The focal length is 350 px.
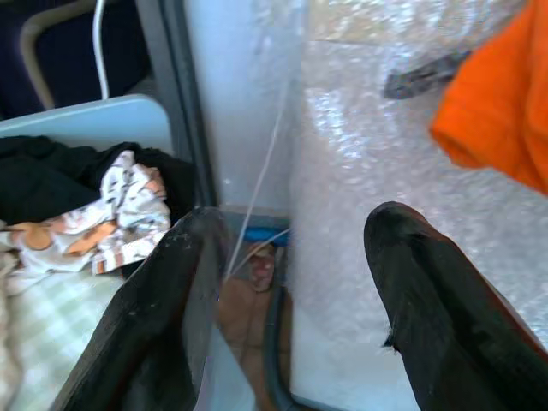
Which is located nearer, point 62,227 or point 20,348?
point 20,348

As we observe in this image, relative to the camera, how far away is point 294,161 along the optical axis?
341mm

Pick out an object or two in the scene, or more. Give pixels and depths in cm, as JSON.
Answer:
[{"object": "patterned cloth", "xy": [124, 215], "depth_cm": 32.2}]

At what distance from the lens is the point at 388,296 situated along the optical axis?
3.47 inches

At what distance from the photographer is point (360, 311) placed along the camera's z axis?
382 millimetres

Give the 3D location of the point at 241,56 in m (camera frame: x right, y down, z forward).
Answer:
(-0.087, -0.344, 0.794)

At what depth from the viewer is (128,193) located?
331 mm

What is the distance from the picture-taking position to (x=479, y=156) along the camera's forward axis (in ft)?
0.693

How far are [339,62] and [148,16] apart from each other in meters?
0.514

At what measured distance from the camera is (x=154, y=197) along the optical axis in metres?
0.333

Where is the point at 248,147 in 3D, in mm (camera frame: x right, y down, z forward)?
(-79, -152, 913)

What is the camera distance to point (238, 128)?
2.927ft

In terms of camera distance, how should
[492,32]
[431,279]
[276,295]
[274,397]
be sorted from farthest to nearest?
1. [276,295]
2. [274,397]
3. [492,32]
4. [431,279]

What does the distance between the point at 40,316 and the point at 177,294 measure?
27.7 centimetres

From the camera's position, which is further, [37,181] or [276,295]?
[276,295]

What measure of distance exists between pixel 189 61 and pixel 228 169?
314 millimetres

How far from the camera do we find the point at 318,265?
36.2 cm

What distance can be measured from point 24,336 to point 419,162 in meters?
0.336
